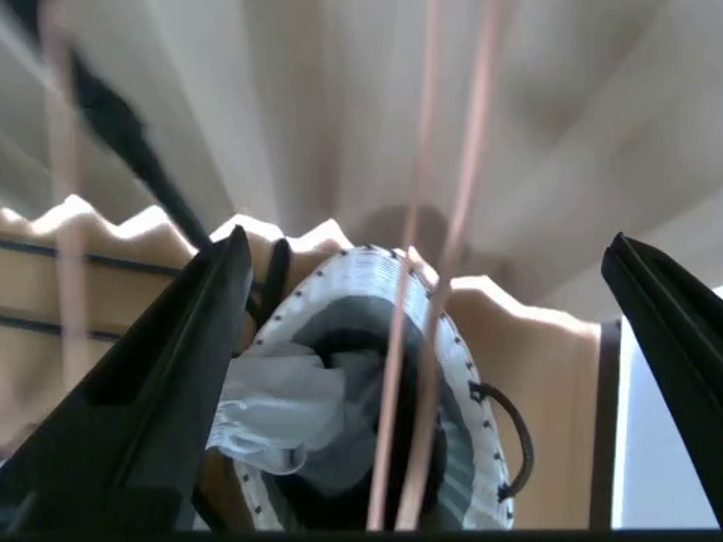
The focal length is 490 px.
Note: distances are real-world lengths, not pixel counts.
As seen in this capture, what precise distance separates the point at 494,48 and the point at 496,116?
11.1 cm

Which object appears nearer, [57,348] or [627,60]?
[627,60]

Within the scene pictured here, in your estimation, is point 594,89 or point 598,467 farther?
point 598,467

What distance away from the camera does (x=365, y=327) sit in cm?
83.8

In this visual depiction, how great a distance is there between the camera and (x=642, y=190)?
0.65m

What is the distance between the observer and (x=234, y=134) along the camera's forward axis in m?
0.69

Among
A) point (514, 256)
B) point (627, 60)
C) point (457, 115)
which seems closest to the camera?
point (627, 60)

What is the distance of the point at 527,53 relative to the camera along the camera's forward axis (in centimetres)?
45.7

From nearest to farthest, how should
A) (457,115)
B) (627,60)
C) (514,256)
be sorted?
1. (627,60)
2. (457,115)
3. (514,256)

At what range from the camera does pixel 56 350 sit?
1.00m

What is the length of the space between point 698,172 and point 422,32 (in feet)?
1.31

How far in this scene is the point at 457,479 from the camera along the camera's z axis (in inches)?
26.45

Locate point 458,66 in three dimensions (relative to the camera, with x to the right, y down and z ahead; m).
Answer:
(0.100, -0.209, 0.493)

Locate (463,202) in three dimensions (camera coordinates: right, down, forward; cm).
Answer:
(16.7, -11.1, 78.8)

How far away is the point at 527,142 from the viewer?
0.60 meters

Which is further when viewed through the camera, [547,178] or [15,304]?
[15,304]

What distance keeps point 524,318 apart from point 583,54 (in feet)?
2.57

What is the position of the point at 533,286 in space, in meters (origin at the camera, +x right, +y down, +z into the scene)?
(0.382, 0.035, 1.054)

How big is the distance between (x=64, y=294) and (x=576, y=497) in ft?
3.83

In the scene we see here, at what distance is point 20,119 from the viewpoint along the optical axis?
68.9 centimetres

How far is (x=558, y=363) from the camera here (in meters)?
1.11

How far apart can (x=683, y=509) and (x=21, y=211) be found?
1.35 meters

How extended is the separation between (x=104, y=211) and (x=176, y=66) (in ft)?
1.82
